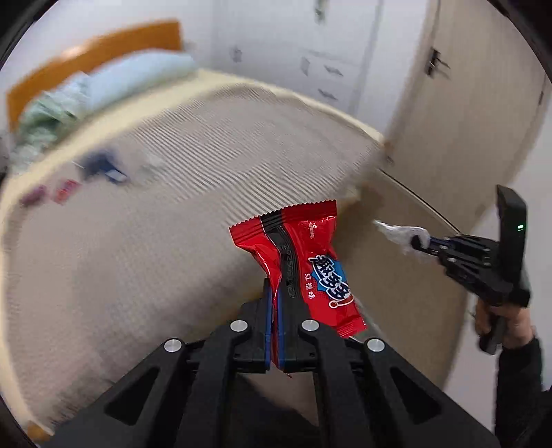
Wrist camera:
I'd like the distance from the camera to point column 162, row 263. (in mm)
Point column 162, row 263 sits 317 mm from the camera.
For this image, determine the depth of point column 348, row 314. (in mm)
Relative to the camera, point column 348, row 314 sits at a depth of 125 mm.
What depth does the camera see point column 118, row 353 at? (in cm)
The depth of point column 118, row 353 is 22.3 cm.
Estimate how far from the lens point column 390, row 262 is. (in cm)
In camera coordinates, point column 390, row 262 has a depth of 93.9 cm.
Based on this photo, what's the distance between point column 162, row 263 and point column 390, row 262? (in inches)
Point column 162, row 263 and point column 390, row 262 are 39.1 in apart.
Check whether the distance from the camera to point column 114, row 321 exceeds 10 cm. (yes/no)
Yes.
